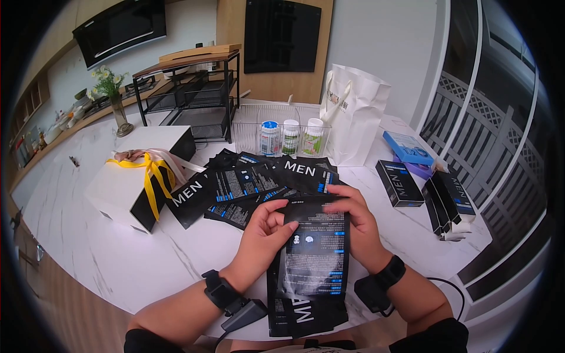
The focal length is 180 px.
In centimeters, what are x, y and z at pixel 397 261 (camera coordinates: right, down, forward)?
(18.3, 13.5, 22.0)

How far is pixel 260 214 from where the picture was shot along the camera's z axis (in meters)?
0.263

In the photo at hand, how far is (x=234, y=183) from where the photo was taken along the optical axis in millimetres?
392

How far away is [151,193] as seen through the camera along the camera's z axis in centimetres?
27.9

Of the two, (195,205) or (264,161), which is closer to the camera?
(195,205)

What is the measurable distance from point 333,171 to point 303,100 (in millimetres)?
1258

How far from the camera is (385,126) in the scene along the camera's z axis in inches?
30.53

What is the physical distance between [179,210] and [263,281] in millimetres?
231

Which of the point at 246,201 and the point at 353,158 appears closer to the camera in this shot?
the point at 246,201

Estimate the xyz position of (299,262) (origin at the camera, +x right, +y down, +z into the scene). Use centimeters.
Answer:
(2.4, 12.3, 23.5)

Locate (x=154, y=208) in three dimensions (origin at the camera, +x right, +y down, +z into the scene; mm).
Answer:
(-247, 62, 282)

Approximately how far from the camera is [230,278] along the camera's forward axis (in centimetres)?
20.4

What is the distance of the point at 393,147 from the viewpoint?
55.3cm

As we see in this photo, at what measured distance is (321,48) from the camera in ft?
4.035

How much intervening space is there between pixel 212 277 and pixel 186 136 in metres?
0.367

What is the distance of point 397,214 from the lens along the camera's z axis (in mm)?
384

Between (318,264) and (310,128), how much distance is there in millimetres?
365

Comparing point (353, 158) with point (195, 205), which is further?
point (353, 158)

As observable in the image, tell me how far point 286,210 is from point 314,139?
25.7cm

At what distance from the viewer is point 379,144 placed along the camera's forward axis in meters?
0.617

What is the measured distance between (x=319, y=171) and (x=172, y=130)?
0.413 meters
